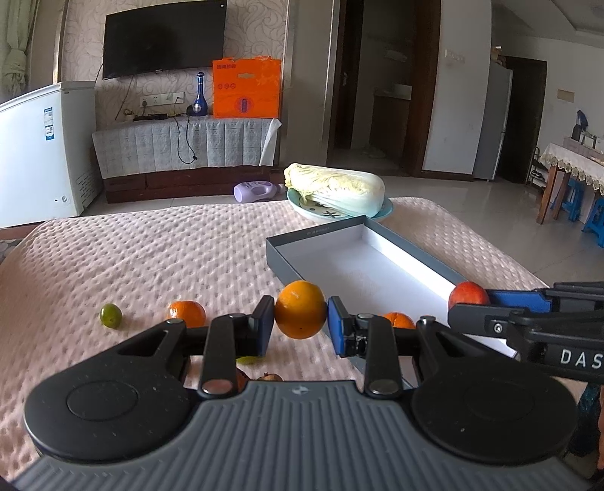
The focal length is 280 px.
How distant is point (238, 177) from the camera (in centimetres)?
177.9

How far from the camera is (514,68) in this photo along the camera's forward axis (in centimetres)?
255.3

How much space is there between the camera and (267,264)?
0.38 meters

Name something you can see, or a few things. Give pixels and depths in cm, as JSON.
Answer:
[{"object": "pink quilted cloth", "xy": [151, 249], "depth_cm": 39.3}, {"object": "green fruit", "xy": [111, 315], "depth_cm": 24.5}, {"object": "plate", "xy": [302, 212], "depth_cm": 48.5}, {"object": "grey box", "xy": [302, 242], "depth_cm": 39.2}, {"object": "napa cabbage", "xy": [335, 189], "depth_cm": 50.3}]

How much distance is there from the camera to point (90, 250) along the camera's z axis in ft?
1.21

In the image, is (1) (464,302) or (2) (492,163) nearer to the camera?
(1) (464,302)

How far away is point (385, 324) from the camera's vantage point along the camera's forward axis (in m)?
0.10

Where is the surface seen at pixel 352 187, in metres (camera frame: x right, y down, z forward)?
(0.090, -0.088, 0.490)

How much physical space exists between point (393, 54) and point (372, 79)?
0.48 m

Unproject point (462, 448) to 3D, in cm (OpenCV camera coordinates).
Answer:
(3.0, 4.0, 3.5)

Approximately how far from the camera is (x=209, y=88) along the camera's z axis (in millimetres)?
1739

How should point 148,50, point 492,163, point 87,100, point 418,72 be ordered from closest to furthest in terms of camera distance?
point 87,100, point 148,50, point 418,72, point 492,163

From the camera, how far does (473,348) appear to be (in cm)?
7.3

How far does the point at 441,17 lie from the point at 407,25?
4.177 ft

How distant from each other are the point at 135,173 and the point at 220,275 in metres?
1.63

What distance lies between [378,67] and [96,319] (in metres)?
3.84

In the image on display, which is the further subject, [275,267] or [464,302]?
[275,267]

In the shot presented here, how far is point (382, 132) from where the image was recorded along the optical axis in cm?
331.7
